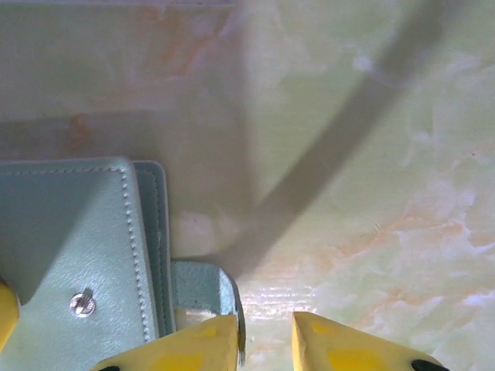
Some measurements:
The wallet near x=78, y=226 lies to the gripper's left.
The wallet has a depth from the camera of 0.115 m.
